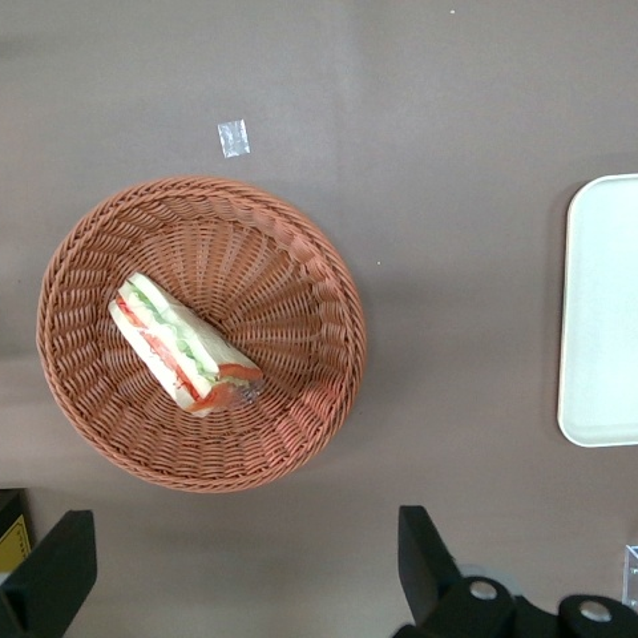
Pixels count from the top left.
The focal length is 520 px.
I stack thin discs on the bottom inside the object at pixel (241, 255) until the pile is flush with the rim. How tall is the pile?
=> 45 millimetres
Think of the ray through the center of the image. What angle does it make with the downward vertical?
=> 13 degrees
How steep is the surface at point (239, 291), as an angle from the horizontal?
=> 0 degrees
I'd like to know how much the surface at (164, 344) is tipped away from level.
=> 43 degrees
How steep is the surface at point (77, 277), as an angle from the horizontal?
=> 62 degrees
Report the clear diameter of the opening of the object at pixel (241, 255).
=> 275 millimetres
